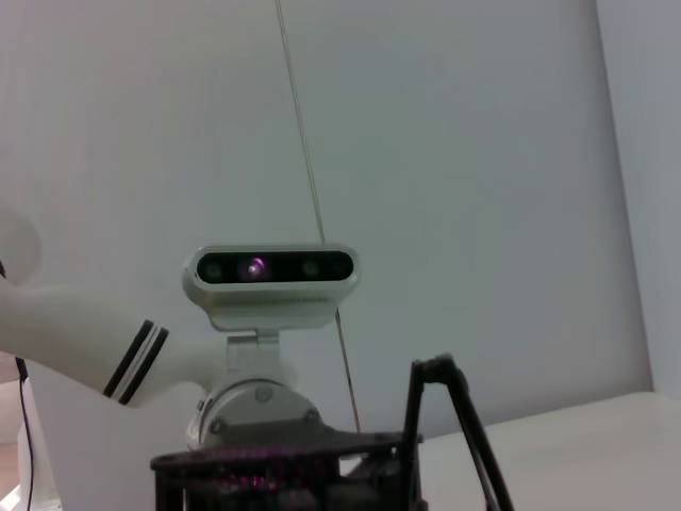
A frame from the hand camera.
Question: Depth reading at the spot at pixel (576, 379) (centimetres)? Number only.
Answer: 77.6

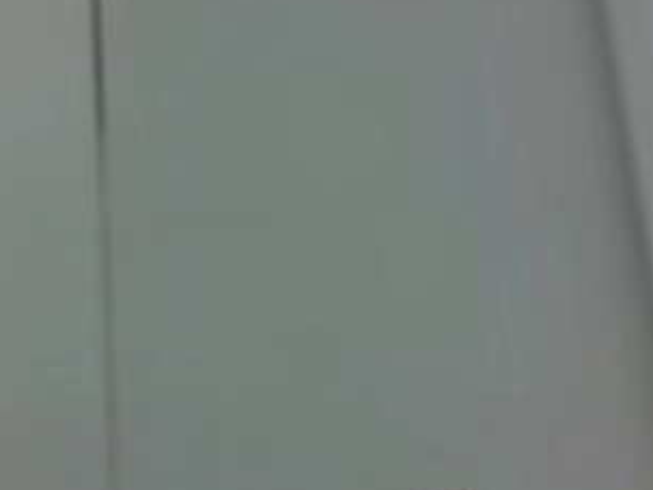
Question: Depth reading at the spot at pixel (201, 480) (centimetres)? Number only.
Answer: 69.7

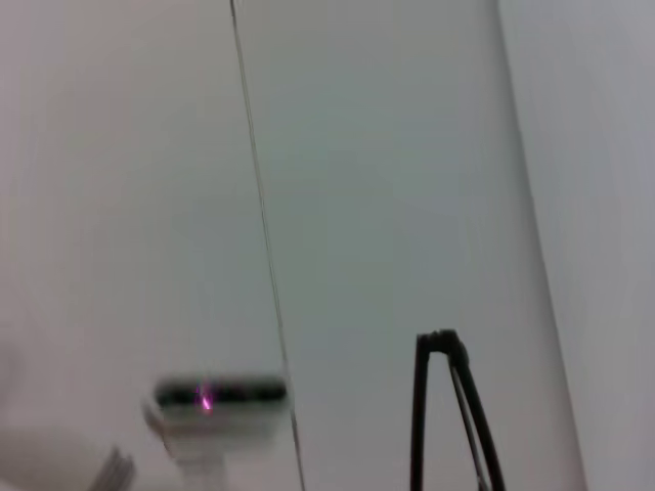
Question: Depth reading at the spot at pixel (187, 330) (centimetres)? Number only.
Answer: 69.2

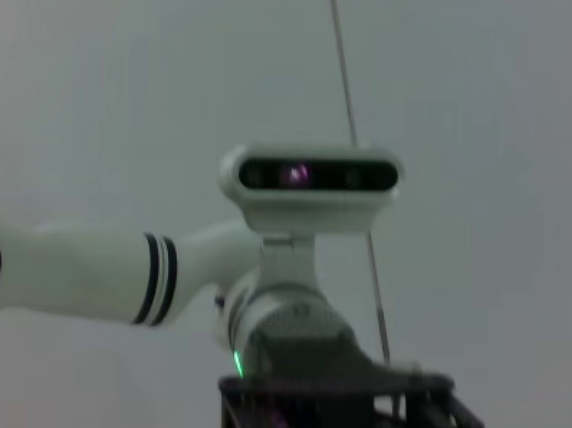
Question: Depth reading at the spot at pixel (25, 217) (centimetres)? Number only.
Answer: 73.9

